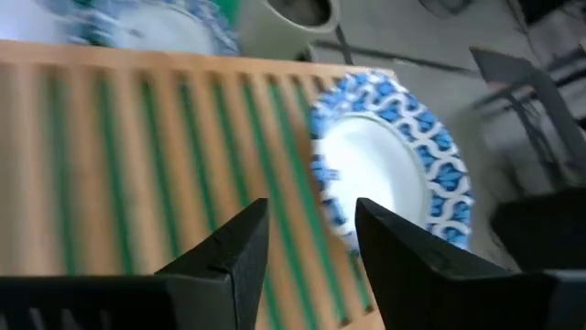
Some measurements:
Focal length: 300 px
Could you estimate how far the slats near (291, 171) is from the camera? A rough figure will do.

The camera sees the slats near (291, 171) at a depth of 26 cm.

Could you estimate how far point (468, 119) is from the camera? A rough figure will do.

The camera sees point (468, 119) at a depth of 227 cm.

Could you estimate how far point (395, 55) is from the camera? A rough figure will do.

The camera sees point (395, 55) at a depth of 211 cm.

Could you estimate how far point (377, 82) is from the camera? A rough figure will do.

The camera sees point (377, 82) at a depth of 27 cm.

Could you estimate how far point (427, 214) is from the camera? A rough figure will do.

The camera sees point (427, 214) at a depth of 28 cm.

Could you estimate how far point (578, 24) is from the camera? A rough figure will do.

The camera sees point (578, 24) at a depth of 302 cm.

